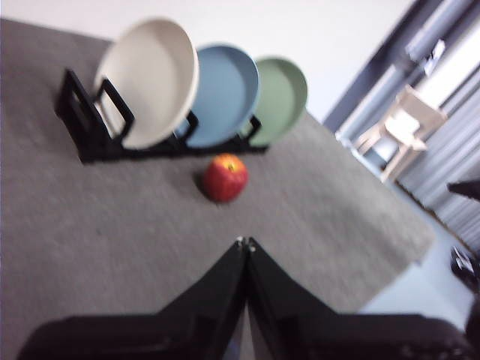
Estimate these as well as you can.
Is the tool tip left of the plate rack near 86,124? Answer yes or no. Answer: No
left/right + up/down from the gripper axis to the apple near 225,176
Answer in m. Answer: 0.030 m left, 0.101 m down
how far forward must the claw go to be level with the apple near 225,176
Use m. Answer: About 0.365 m
